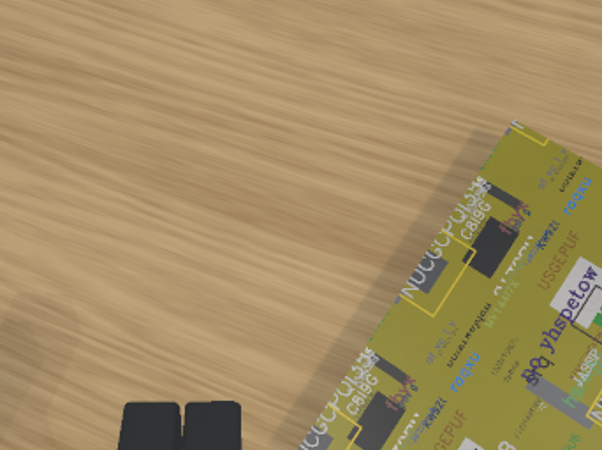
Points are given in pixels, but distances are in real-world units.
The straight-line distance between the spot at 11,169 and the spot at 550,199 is 20cm.
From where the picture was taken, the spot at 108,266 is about 29cm away.
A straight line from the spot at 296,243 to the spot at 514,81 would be 10cm long.
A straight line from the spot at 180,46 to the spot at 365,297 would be 12cm long.
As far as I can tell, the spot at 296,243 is 28cm from the camera.
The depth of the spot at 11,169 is 30cm.
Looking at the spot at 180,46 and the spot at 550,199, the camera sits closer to the spot at 550,199.
